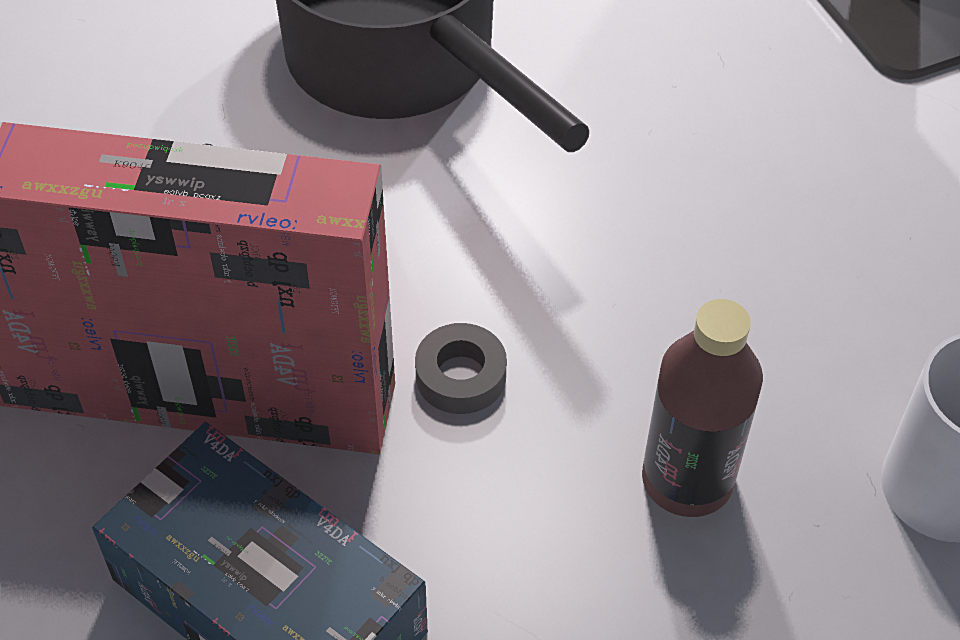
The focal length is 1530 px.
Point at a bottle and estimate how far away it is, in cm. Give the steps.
Location: (702, 413)
Edge pixels: (655, 397), (752, 417)
Size in pixels = sqrt((752 - 655)**2 + (417 - 397)**2) = 99 px
Real size ~ 5.7 cm
Depth = focal length * real size / size in pixels = 1530 * 5.7 / 99 = 88.1 cm
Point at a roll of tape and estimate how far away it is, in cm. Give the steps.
Location: (465, 389)
Edge pixels: (415, 368), (506, 368)
Size in pixels = 506 - 415 = 91 px
Real size ~ 6.0 cm
Depth = focal length * real size / size in pixels = 1530 * 6.0 / 91 = 100.9 cm
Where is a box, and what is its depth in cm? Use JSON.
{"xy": [251, 555], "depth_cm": 86.9}
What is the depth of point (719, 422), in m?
0.875
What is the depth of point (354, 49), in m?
1.111
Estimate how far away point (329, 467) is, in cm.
98.2
